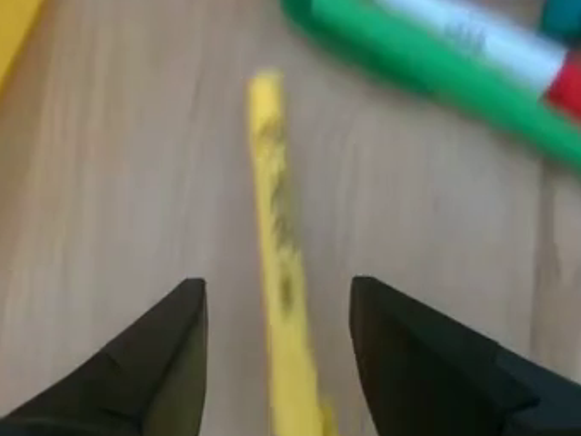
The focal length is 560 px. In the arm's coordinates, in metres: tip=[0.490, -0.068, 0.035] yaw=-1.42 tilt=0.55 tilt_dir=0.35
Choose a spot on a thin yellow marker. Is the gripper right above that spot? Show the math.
Thin yellow marker: pixel (270, 212)
Spot straight below the gripper: (275, 299)
Offset right in the image ≈ -0.001 m
Offset up in the image ≈ 0.022 m
Image right, in the arm's axes = (cos(yaw), sin(yaw)) = (cos(-1.42), sin(-1.42)) = (0.150, -0.989)
Image up, in the arm's axes = (-sin(yaw), cos(yaw)) = (0.989, 0.150)
Move = offset right × image right + offset up × image up = -0.001 × (0.150, -0.989) + 0.022 × (0.989, 0.150) = (0.022, 0.004) m
Target = tip + move = (0.490, -0.068) + (0.022, 0.004) = (0.512, -0.064) m
Length of the move = √(0.022² + 0.004²) = 0.022 m
Lined up (within 0.02 m)? 0.022 ≥ 0.02, so no
